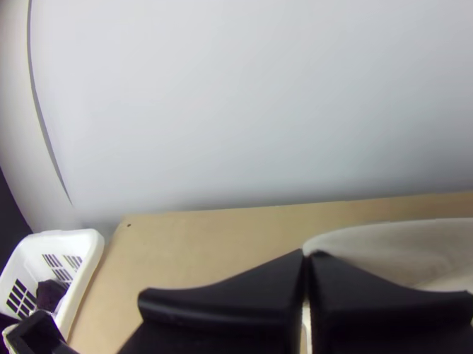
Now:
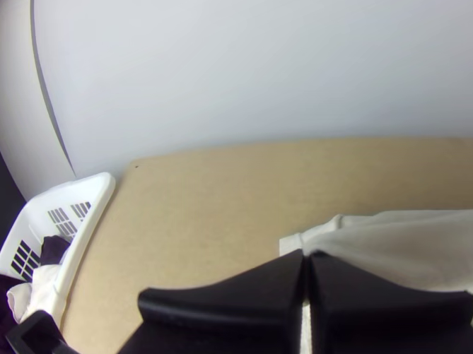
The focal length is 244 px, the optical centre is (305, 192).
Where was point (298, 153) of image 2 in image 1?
[320, 222]
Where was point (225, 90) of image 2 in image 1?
[231, 134]
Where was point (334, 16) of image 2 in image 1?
[360, 42]
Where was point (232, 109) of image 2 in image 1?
[239, 157]
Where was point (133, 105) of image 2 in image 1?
[128, 146]
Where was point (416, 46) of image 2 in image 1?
[453, 79]
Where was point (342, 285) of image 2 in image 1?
on the gripper
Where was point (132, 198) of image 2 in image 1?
[121, 270]
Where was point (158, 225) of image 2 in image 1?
hidden
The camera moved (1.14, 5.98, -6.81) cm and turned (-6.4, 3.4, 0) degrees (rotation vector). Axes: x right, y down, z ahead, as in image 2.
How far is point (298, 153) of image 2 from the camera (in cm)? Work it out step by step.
Same point in image 1: (320, 222)
Lens distortion: small
Corrected for the turn = (320, 222) rotated by (6.4, -3.4, 0) degrees = (305, 195)
Disparity in y = 195 - 153 = 42 px
Pixels from centre = 195 - 192 = 3 px
Depth = (focal length · move down - pixels from centre · move ahead) / disparity = (244 · 5.98 - 3 · (-6.81)) / 42 = (1459.12 - (-20.43)) / 42 = 1479.55 / 42 = 35.2 cm
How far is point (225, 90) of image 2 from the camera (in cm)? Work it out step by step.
Same point in image 1: (231, 134)
Lens distortion: too large to triangulate
Depth by eye ≈ 41.6 cm
